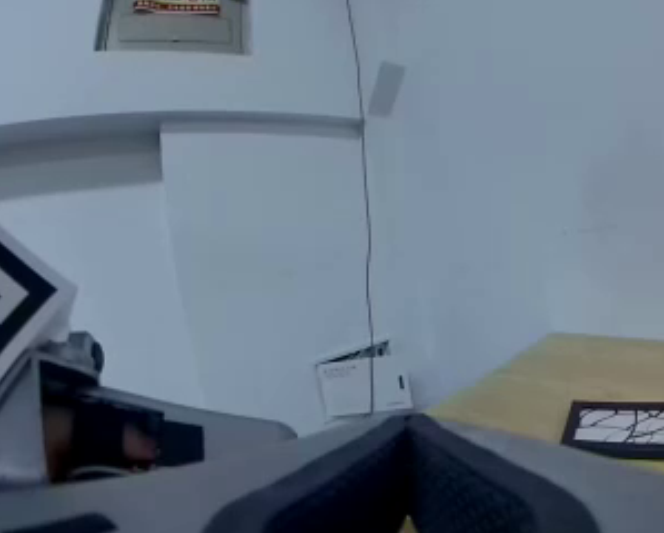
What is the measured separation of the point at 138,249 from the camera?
97.2 centimetres

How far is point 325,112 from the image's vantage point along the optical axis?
104.6cm

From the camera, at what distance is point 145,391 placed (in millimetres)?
958

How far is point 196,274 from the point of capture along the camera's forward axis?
948mm

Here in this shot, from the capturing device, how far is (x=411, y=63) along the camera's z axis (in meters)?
1.00

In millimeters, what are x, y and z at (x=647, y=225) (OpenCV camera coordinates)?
(607, -79, 470)

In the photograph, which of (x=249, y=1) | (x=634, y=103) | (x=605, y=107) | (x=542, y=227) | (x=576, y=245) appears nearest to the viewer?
(x=634, y=103)

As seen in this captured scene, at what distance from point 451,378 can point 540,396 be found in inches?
25.61

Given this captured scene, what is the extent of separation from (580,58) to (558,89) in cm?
8.7

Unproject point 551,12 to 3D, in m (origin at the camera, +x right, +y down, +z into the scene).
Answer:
(0.479, -0.600, 0.547)

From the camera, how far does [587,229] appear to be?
589mm

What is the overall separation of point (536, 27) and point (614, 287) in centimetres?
64.4

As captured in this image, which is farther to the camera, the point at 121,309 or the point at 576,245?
the point at 121,309

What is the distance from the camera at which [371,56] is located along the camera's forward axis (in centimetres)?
103.5

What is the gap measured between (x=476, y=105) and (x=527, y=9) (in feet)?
0.94

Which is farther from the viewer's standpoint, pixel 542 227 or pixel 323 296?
pixel 323 296

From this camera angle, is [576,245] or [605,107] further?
[576,245]

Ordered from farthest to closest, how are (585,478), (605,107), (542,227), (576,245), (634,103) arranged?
1. (542,227)
2. (576,245)
3. (605,107)
4. (634,103)
5. (585,478)

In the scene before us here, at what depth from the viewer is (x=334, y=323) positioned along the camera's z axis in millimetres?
1102

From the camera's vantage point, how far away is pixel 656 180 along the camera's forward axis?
43.9 centimetres

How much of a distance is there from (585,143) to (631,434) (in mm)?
587

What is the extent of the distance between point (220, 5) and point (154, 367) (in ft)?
3.82

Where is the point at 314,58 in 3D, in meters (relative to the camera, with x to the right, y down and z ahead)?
(-0.083, -0.695, 1.033)
